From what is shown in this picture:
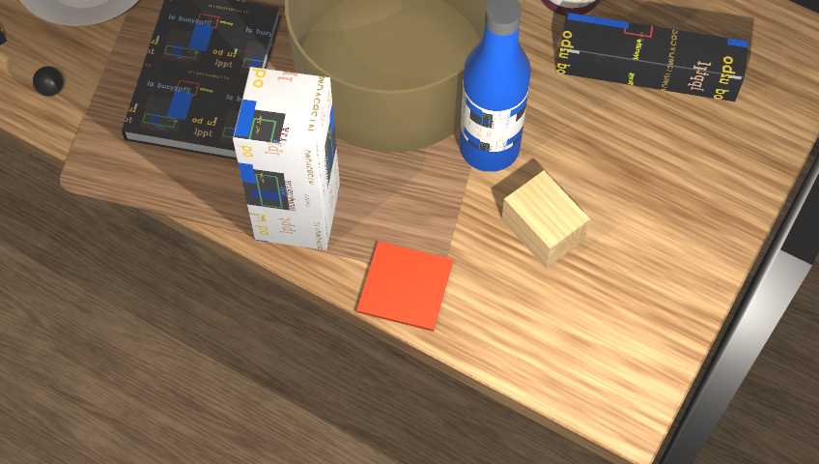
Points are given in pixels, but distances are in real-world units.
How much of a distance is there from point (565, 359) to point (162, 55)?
50.0 centimetres

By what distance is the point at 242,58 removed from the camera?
1.439 m

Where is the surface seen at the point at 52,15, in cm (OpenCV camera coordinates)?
(-36.2, -21.9, 146.4)

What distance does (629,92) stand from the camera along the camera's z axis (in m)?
1.446

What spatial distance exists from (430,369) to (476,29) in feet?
2.122

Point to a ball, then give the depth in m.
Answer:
(47, 81), 1.420 m

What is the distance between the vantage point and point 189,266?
204.5 centimetres

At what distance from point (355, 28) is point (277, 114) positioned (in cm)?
29.3

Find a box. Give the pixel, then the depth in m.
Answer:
(288, 157), 1.211 m

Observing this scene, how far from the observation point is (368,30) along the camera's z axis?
1472 mm

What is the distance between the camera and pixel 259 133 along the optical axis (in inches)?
47.17

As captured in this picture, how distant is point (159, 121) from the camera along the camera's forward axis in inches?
55.41

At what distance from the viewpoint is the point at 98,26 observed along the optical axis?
1480 mm

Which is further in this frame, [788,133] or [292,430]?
[292,430]

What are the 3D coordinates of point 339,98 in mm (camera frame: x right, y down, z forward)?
(-65, -124, 1343)

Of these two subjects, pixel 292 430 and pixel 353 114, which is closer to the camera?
pixel 353 114

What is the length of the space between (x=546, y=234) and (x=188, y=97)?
37.9 cm

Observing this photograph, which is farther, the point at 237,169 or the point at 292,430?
the point at 292,430

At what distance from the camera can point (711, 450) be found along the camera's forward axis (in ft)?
6.322
